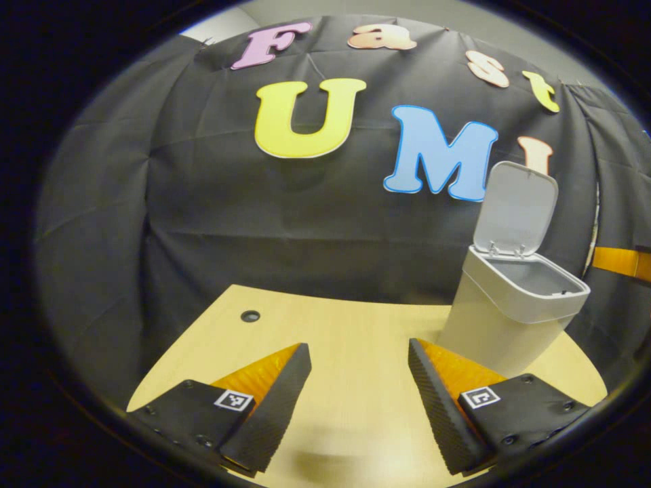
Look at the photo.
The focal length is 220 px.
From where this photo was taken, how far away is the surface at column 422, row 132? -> Roughly 53.5 centimetres.
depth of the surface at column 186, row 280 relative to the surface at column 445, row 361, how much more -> Roughly 68.8 centimetres.
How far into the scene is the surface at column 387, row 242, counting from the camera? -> Roughly 64.2 centimetres.
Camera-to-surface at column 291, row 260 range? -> Roughly 70.0 centimetres.
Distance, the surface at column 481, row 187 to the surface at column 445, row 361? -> Roughly 68.8 centimetres.
